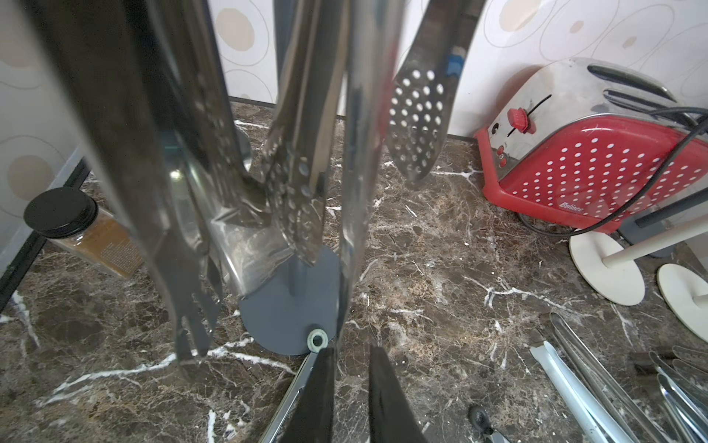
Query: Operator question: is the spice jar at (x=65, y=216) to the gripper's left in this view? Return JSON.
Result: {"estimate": true}
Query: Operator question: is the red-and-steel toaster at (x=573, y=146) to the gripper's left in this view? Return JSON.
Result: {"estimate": false}
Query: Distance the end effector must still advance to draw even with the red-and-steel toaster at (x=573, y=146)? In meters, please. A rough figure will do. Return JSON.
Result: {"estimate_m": 0.29}
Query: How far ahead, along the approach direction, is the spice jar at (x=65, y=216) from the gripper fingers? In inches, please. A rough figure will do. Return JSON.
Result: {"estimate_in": 5}
